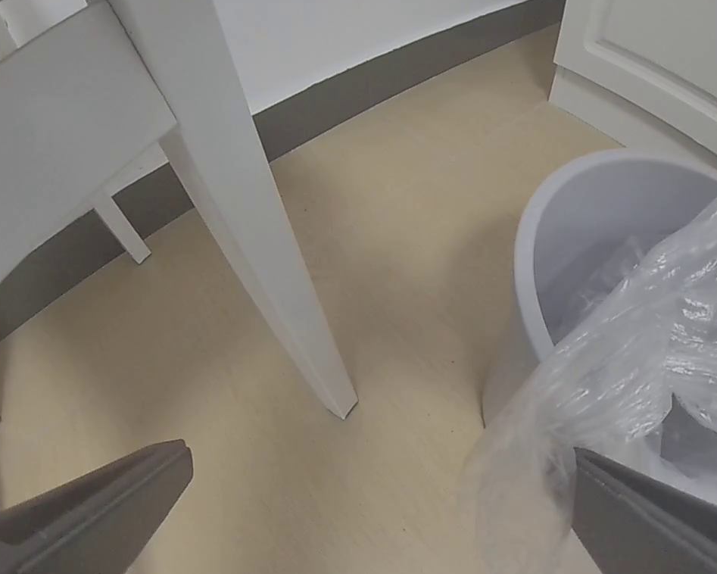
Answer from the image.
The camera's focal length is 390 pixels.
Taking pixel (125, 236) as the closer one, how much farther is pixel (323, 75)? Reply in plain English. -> 8.2 centimeters, approximately.
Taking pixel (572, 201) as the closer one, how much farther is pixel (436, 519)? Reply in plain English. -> 9.3 centimeters, approximately.
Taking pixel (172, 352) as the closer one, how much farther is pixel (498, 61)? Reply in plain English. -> 27.7 centimeters, approximately.
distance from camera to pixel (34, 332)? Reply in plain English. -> It's roughly 48.8 centimeters from the lens.
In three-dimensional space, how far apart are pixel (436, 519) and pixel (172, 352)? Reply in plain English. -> About 35.0 centimeters.
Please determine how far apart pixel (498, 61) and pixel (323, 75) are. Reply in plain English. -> Around 41.8 centimeters.
